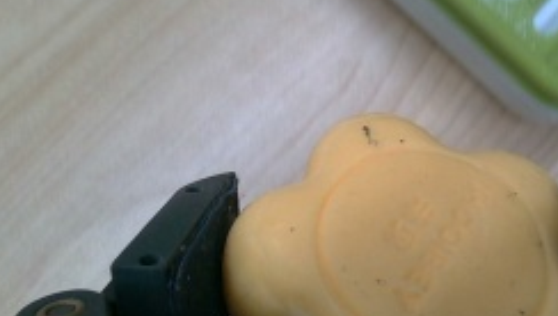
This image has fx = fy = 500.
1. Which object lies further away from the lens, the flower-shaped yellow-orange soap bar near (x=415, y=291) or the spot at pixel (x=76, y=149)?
the spot at pixel (x=76, y=149)
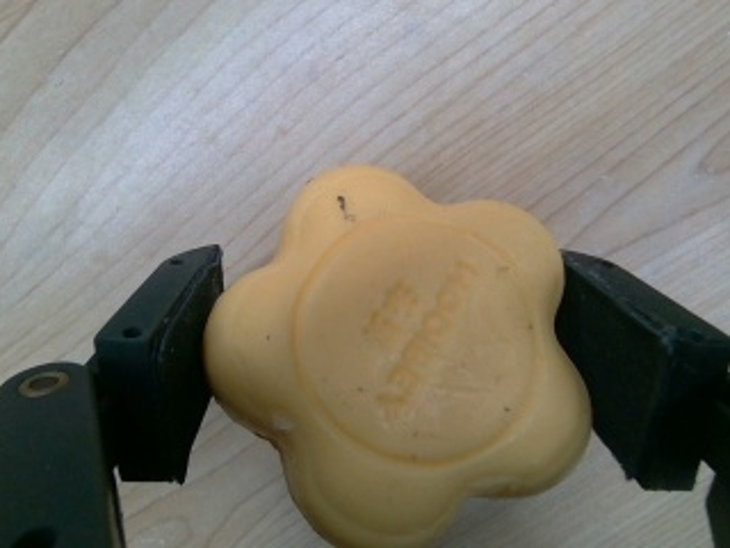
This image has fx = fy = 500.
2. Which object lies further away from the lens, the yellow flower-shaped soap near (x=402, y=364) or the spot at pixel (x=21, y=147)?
the spot at pixel (x=21, y=147)
